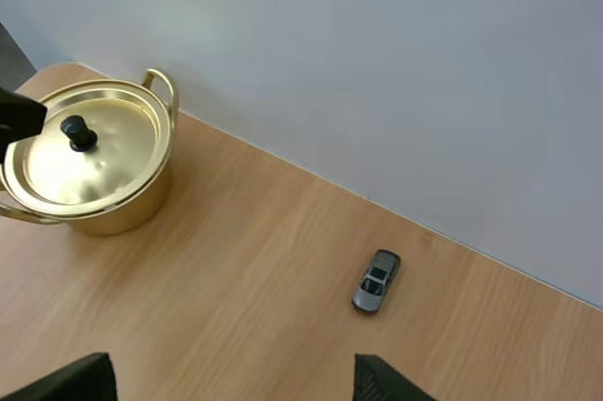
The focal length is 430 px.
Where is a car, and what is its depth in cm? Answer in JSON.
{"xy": [367, 299], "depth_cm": 39.6}
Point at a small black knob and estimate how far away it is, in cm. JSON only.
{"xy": [83, 139], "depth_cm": 40.5}
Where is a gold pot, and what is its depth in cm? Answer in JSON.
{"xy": [98, 178], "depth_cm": 40.3}
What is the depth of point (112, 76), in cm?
56.6
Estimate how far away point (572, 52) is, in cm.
23.3
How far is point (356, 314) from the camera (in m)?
0.406
